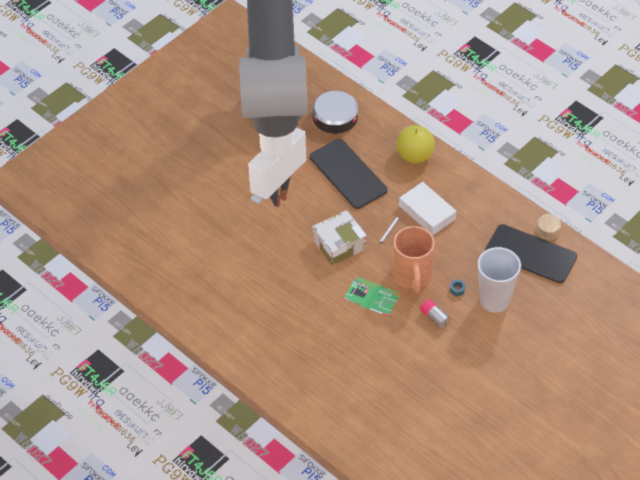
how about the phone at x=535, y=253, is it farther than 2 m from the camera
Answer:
Yes.
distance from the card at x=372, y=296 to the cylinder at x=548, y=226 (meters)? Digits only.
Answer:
0.34
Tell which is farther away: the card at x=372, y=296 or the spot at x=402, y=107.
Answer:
spot at x=402, y=107
